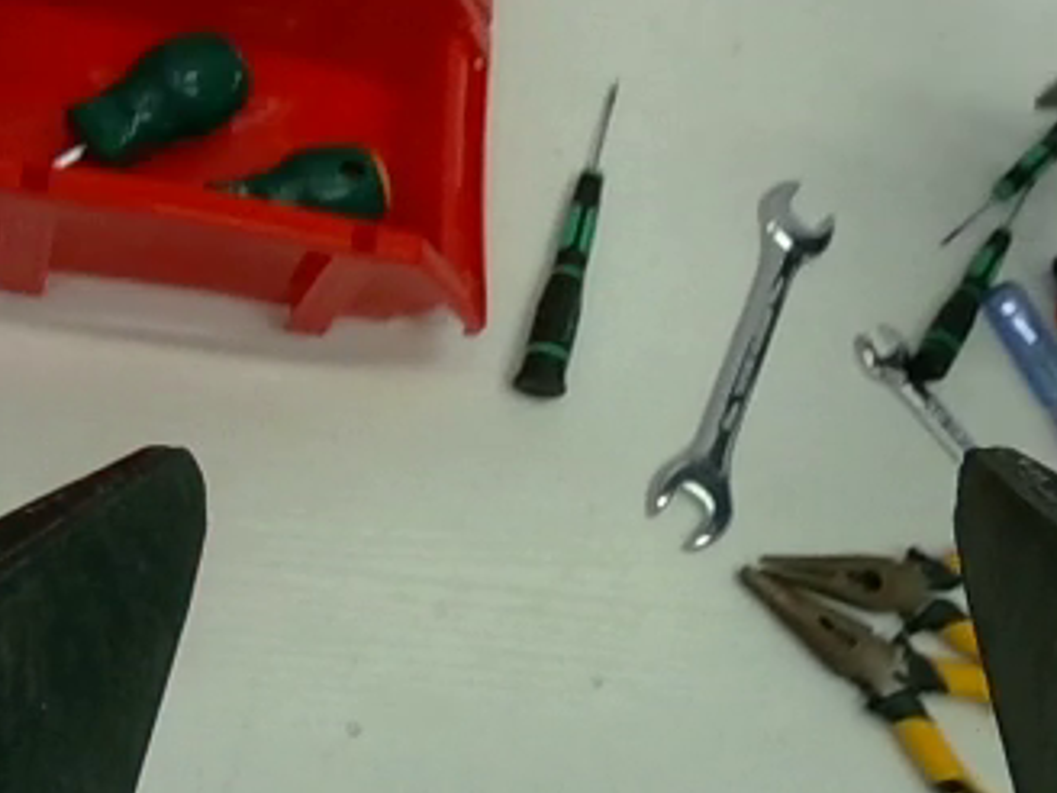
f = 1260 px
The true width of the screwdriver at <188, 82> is twenty-six millimetres.
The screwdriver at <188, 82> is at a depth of four hundred one millimetres.
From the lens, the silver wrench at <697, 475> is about four hundred seventy-three millimetres away.
